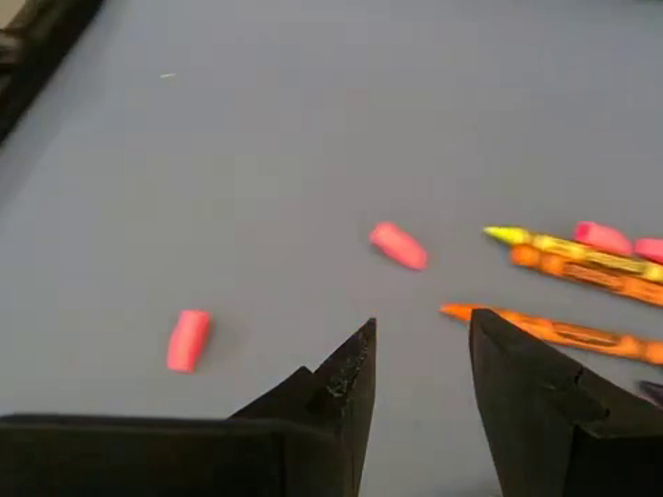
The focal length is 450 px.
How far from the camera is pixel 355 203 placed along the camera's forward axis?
0.219 meters

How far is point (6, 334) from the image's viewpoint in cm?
20.8

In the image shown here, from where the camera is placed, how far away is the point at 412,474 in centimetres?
16.5

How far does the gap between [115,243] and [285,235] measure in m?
0.082

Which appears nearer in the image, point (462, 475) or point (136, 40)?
point (462, 475)

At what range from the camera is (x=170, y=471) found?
0.037 m

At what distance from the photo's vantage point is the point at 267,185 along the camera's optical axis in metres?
0.229

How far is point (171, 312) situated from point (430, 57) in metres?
0.196

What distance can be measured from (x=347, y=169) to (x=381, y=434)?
126 mm

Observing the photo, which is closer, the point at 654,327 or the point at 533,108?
the point at 654,327

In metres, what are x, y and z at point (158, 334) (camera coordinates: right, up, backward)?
(-0.075, -0.037, -0.200)

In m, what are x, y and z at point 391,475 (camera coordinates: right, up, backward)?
(0.023, -0.086, -0.166)

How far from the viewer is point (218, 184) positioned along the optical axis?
9.13 inches

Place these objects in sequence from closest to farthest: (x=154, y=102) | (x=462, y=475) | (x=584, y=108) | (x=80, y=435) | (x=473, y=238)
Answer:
(x=80, y=435)
(x=462, y=475)
(x=473, y=238)
(x=584, y=108)
(x=154, y=102)

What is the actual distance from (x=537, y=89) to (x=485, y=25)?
0.057 m

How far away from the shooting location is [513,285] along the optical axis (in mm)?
192

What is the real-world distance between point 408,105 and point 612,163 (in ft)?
0.359

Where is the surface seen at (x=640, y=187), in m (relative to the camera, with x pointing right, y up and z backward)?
(0.151, 0.030, -0.206)

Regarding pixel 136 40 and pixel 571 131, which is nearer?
pixel 571 131

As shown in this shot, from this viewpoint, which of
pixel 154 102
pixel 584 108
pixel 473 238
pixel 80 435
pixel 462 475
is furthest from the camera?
pixel 154 102

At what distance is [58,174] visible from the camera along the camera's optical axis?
0.804 feet

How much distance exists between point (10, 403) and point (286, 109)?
0.185 m

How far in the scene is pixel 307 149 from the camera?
0.236 m
